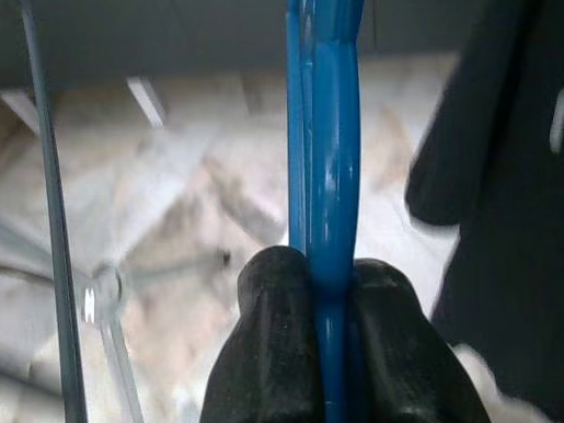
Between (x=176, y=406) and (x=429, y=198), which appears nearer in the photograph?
(x=429, y=198)

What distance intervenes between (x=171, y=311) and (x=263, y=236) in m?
0.255

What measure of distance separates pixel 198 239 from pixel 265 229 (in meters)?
0.160

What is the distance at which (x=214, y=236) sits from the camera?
3.374 feet

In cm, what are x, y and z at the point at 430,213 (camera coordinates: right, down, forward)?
(12.3, 0.1, 36.7)

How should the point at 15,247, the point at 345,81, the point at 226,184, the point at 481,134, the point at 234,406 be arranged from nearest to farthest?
1. the point at 234,406
2. the point at 345,81
3. the point at 481,134
4. the point at 15,247
5. the point at 226,184

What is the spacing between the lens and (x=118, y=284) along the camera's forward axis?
661mm

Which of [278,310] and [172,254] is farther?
[172,254]

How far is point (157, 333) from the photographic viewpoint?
36.23 inches

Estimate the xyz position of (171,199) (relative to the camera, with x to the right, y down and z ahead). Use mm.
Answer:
(-275, -28, 1121)

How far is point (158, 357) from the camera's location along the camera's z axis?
0.890 m

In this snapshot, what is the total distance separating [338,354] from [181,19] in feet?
3.103

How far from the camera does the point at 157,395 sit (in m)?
0.847

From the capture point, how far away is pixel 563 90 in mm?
271

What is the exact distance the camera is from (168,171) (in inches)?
46.68

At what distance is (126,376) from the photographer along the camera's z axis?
67.8cm

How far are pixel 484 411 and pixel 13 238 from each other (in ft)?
1.814

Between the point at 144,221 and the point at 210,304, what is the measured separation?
305 mm

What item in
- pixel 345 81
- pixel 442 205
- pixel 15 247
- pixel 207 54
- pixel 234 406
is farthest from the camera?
pixel 207 54

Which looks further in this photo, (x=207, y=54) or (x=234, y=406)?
(x=207, y=54)

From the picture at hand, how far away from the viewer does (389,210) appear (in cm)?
96.0

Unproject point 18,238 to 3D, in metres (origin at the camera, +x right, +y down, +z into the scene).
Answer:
(-0.303, 0.031, 0.511)

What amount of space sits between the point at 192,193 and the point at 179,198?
3.5 centimetres
